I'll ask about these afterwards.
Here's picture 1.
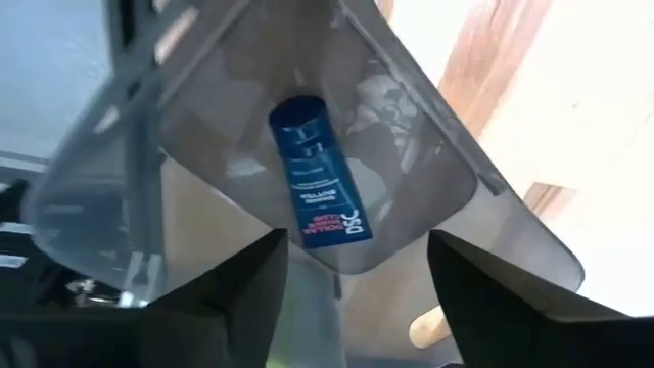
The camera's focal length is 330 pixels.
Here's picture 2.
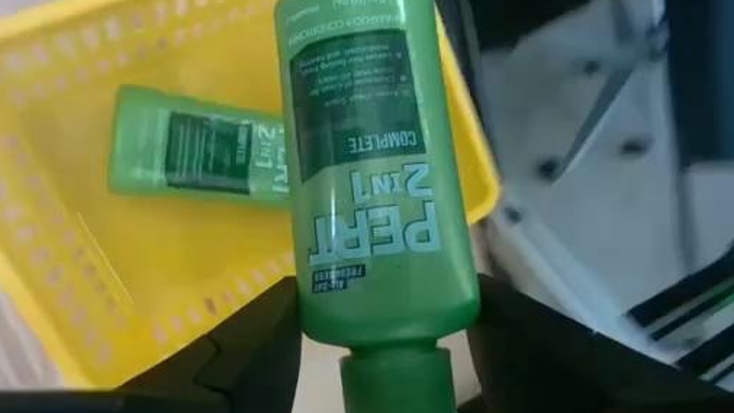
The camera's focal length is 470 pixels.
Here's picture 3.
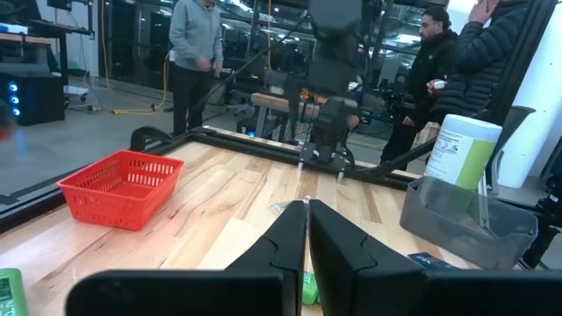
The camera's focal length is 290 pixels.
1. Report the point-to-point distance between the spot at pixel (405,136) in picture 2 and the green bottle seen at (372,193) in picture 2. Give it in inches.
0.5in
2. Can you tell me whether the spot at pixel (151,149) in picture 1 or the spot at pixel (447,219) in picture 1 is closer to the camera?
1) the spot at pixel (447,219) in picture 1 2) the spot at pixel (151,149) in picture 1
2) the spot at pixel (151,149) in picture 1
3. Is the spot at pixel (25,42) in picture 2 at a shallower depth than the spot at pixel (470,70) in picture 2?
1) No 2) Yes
2) Yes
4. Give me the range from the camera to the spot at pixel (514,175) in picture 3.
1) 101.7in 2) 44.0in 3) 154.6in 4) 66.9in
3) 154.6in
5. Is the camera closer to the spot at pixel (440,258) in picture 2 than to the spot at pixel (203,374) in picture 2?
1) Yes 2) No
2) No
